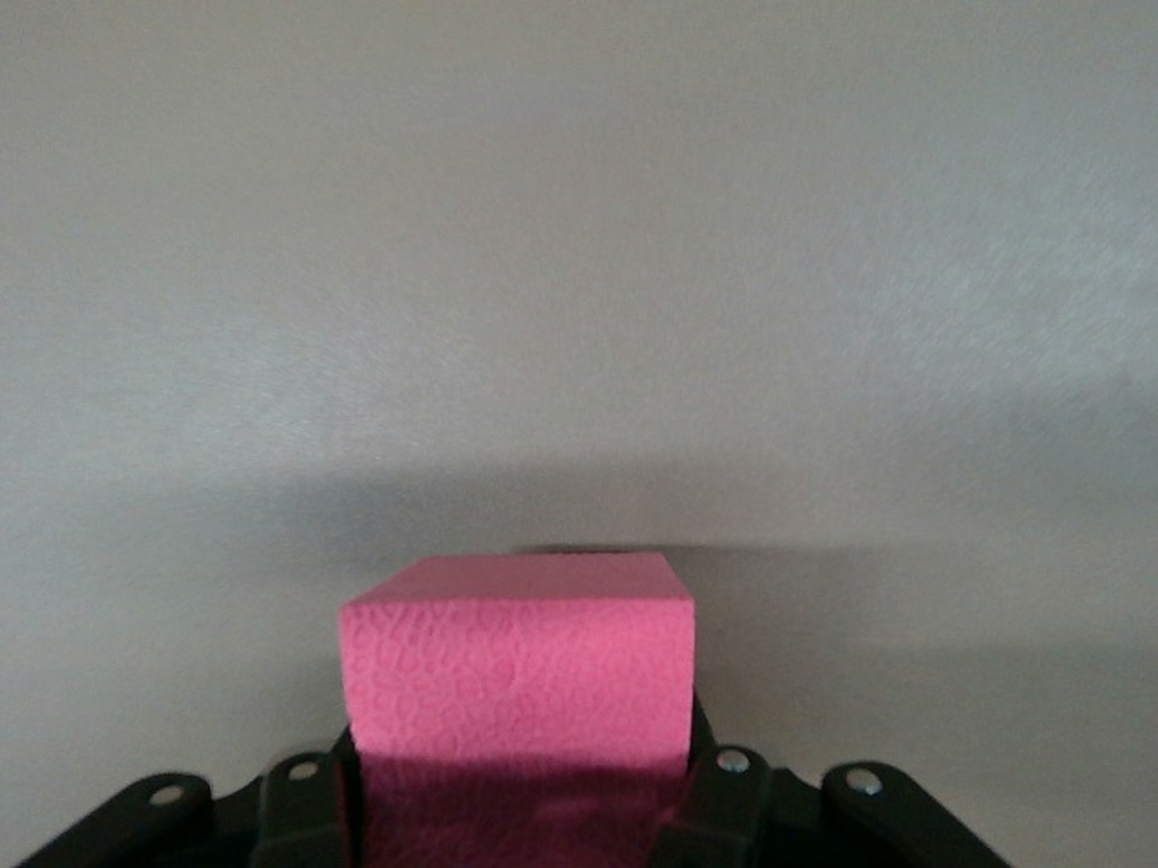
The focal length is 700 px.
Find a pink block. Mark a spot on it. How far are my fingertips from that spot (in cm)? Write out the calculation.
Where the fingertips would meet: pixel (537, 691), depth ≈ 16.4 cm
Pink block: pixel (520, 682), depth ≈ 11.5 cm
Ahead = object depth - fingertip depth = 11.5 - 16.4 = -4.9 cm
Right of the fingertips ≈ 0.0 cm
Down from the fingertips ≈ -1.9 cm
Distance = √(ahead² + right² + down²) = √((-4.9)² + 0.0² + (-1.9)²) = 5.3 cm
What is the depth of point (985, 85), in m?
0.17
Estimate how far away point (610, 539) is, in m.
0.19
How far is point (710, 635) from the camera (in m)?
0.18
